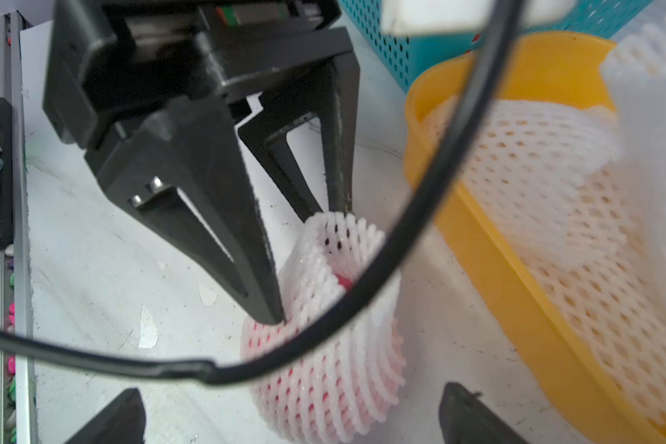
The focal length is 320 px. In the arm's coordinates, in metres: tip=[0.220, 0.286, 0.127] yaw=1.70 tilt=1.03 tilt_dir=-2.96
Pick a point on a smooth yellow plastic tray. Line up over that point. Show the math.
Smooth yellow plastic tray: pixel (556, 59)
Where the gripper would land: (294, 410)
Gap right in the picture ≈ 0.197 m
Gap up in the picture ≈ 0.216 m
Picture right, in the arm's axes = (cos(yaw), sin(yaw)) = (cos(1.70), sin(1.70)) = (-0.129, 0.992)
Picture up, in the arm's axes = (-sin(yaw), cos(yaw)) = (-0.992, -0.129)
Move = gap right · picture right + gap up · picture up = 0.197 · (-0.129, 0.992) + 0.216 · (-0.992, -0.129) = (-0.240, 0.168) m
Goal = tip + move = (0.220, 0.286) + (-0.240, 0.168) = (-0.020, 0.454) m
Distance to move = √((-0.240)² + 0.168²) = 0.293 m
Already lined up (within 0.02 m)? 0.293 ≥ 0.02, so no
